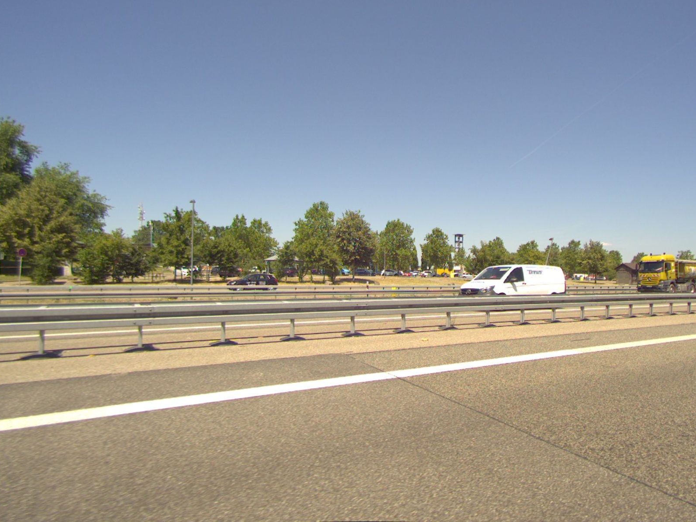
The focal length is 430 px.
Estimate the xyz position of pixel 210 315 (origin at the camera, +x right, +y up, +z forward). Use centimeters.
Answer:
(-234, -89, 745)

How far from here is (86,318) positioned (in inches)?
262

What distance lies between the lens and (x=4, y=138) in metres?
54.1

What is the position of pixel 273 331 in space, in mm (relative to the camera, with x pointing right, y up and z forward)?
(-1542, -1405, 8979)

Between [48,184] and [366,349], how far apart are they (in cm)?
4198

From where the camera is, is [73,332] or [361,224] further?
[361,224]

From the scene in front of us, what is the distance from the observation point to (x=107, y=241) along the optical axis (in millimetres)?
38033

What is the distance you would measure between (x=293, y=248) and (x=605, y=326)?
3734 centimetres

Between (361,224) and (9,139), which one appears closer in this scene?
(361,224)

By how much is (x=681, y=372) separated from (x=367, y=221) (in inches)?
1767

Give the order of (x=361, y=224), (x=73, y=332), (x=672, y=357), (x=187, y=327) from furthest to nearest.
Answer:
(x=361, y=224) → (x=187, y=327) → (x=73, y=332) → (x=672, y=357)

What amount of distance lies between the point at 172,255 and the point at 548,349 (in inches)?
1487

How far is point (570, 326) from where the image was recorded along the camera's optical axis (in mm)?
10388

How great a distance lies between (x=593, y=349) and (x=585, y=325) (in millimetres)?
3304

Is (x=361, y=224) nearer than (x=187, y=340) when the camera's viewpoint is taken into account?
No

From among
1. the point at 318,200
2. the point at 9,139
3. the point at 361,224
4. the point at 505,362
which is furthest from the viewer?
the point at 318,200

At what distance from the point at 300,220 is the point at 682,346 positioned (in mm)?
66257

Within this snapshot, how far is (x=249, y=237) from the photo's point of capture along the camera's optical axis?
70796 millimetres

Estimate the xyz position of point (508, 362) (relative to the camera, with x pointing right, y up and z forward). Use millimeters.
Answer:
(2464, -1493, 6430)

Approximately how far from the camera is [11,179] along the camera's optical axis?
54.5 m

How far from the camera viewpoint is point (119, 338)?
8.06 metres

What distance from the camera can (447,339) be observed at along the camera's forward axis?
822cm

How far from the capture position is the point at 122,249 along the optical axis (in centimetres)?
3951
